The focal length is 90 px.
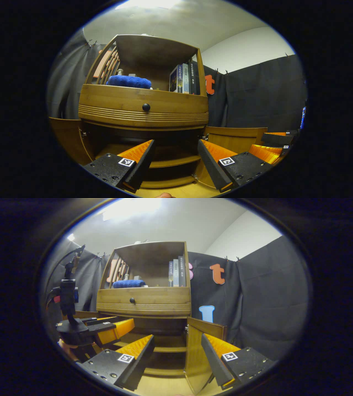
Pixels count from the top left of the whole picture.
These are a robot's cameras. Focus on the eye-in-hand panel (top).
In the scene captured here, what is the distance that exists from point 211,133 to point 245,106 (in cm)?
77.5

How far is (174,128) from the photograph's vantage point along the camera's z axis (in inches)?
11.77

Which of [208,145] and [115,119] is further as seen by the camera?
[115,119]

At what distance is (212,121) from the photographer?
95.9cm

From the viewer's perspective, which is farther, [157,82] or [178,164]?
[157,82]

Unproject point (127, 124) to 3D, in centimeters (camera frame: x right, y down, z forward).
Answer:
(-15.4, 9.1, 23.7)

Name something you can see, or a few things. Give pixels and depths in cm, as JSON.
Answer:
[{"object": "wooden shoe cabinet", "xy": [144, 104], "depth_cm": 26.3}, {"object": "blue towel", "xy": [129, 81], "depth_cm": 29.0}]

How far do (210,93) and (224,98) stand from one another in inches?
8.85

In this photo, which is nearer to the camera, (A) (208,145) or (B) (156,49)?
(A) (208,145)

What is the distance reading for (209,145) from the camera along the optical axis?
0.354ft

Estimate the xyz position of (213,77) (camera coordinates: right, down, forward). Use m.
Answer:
(0.480, -0.329, 1.055)

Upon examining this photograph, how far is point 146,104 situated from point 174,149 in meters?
0.422

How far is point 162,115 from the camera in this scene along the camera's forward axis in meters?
0.286

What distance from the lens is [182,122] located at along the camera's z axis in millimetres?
306

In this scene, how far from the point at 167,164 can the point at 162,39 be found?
0.758 meters

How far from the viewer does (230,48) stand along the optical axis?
42.12 inches

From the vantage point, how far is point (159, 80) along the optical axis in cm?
66.7

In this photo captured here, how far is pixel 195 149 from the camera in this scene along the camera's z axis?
410 mm
